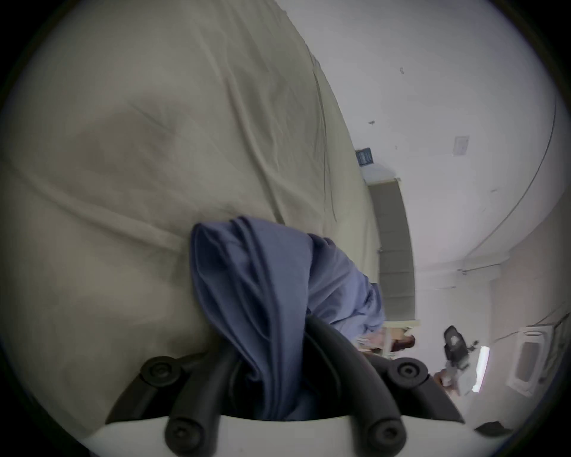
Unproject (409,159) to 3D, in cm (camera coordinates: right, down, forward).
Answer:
(98.8, -56.0, 104.1)

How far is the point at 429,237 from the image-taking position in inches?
35.68

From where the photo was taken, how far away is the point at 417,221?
39.77 inches

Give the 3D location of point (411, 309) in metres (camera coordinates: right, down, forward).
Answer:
(0.769, 0.495, 0.774)

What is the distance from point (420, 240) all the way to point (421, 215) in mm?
208

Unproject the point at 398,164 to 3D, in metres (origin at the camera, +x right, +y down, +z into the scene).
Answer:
(0.929, -0.532, 1.123)

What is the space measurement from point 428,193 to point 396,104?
0.741m

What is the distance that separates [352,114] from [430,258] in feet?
3.548

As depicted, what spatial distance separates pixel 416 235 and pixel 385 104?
909mm

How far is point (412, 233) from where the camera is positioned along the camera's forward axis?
1.001 metres

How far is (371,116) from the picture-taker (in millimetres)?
850

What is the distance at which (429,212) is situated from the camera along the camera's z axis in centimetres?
97.0

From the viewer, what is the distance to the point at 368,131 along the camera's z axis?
3.149 feet

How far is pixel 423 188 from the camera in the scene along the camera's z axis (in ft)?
3.513

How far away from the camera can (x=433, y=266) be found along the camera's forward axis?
81.4 centimetres

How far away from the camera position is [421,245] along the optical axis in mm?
927
